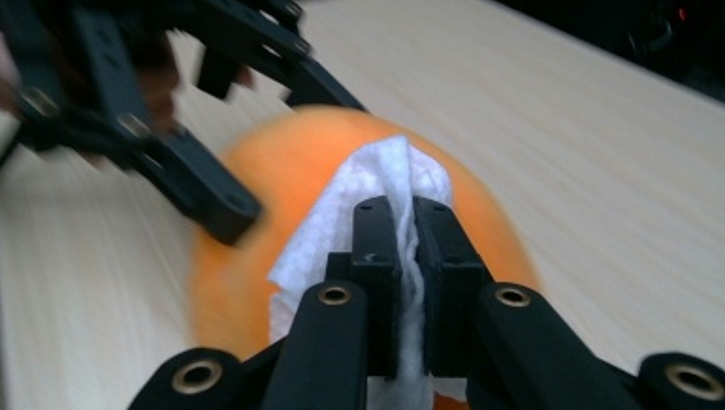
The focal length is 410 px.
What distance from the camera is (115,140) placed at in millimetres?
113

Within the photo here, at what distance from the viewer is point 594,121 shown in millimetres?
378

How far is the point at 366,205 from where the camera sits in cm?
9.4

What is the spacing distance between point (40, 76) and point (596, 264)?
0.952 feet

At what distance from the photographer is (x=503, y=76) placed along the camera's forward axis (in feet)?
1.411

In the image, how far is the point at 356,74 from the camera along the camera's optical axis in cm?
41.5

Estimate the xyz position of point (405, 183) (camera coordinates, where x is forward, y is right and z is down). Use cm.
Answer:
(10.3, 1.1, -0.5)

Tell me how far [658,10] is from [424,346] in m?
1.873

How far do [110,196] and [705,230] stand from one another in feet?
1.353

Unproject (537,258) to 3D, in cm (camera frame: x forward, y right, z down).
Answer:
(26.1, 11.1, 3.4)

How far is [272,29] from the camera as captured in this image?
0.547 ft

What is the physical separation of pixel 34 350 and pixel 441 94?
356mm

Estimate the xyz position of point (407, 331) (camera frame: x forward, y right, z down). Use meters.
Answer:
(0.081, 0.009, 0.025)

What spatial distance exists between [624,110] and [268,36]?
37.2 cm

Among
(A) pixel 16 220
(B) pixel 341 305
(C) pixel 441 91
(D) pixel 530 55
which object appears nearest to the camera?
(B) pixel 341 305

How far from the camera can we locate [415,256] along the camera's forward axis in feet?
0.292

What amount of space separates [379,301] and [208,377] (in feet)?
0.099

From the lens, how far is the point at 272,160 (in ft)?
0.393

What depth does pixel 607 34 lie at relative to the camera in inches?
55.04

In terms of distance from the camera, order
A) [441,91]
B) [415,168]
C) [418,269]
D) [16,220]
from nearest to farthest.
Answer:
[418,269] < [415,168] < [16,220] < [441,91]

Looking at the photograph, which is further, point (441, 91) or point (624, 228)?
point (441, 91)

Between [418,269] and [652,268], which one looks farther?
[652,268]

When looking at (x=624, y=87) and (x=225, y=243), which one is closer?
(x=225, y=243)
